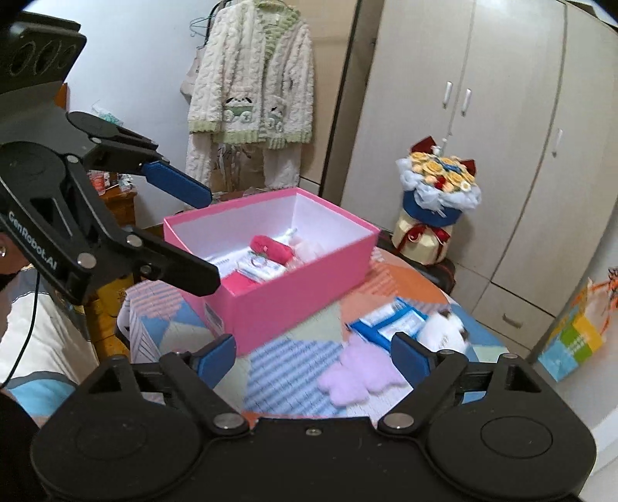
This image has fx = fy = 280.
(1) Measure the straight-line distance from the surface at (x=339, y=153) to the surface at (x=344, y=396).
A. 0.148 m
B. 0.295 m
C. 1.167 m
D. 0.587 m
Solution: C
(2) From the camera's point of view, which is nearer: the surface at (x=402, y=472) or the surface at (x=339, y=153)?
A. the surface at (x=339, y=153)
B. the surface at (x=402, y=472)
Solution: B
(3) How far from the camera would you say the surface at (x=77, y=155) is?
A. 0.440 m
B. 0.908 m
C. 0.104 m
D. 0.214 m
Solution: C
